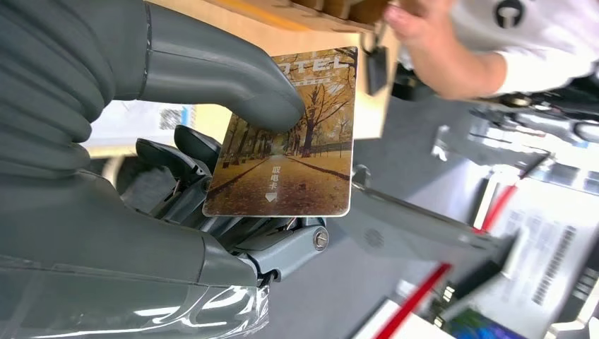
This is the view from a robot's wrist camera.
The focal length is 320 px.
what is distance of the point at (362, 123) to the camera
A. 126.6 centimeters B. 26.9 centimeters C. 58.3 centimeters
C.

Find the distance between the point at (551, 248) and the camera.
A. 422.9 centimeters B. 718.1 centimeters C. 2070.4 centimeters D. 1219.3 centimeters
B.

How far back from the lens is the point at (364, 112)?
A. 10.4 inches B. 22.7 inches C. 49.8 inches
B.

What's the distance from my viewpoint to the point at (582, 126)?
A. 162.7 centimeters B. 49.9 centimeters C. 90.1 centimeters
A.

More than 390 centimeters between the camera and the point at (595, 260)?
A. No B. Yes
B.

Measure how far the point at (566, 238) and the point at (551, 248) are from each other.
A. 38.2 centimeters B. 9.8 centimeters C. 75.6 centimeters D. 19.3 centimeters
A.

